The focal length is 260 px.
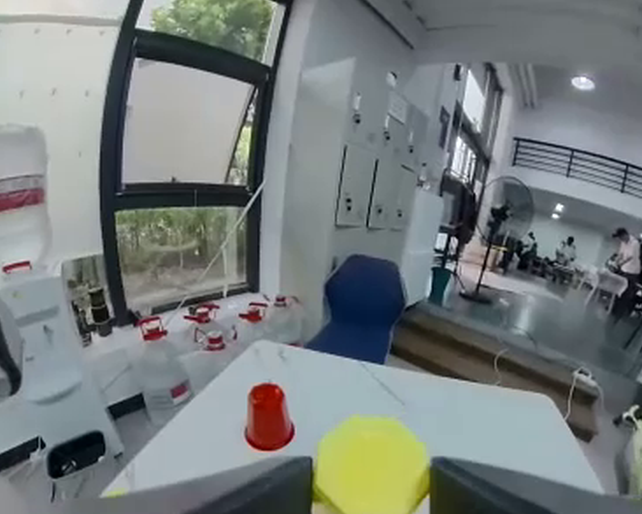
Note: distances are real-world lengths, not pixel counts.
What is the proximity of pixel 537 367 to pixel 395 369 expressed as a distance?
1.802 m

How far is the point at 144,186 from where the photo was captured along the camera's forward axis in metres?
1.401

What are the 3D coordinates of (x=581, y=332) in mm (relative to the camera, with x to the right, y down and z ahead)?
(3030, 707, 2113)

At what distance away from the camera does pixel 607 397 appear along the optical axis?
41.09 inches

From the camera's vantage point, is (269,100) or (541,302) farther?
(541,302)

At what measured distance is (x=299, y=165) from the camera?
5.305 ft

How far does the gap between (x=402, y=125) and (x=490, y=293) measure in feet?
8.381

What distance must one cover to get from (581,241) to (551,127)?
8.683 feet

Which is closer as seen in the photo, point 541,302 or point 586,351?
point 586,351

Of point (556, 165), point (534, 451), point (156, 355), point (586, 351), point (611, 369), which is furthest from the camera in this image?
point (556, 165)

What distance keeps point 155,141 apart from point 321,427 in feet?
5.823

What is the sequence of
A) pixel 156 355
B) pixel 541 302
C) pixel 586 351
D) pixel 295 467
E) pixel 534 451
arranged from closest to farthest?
pixel 295 467 → pixel 534 451 → pixel 156 355 → pixel 586 351 → pixel 541 302

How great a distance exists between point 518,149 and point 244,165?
6.099 m

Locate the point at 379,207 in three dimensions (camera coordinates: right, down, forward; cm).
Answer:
(37.1, -32.5, 171.8)

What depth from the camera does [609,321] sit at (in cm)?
254.0

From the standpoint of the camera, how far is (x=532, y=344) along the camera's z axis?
5.751 feet

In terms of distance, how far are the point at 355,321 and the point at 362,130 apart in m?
1.060

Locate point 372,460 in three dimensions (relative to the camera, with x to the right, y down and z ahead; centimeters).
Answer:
(1.9, 8.4, 8.7)

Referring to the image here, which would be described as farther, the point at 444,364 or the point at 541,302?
the point at 541,302

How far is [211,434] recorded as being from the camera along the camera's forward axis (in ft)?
1.063

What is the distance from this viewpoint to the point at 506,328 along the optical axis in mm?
2064

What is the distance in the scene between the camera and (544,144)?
462.0 cm

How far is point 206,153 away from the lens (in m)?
1.785
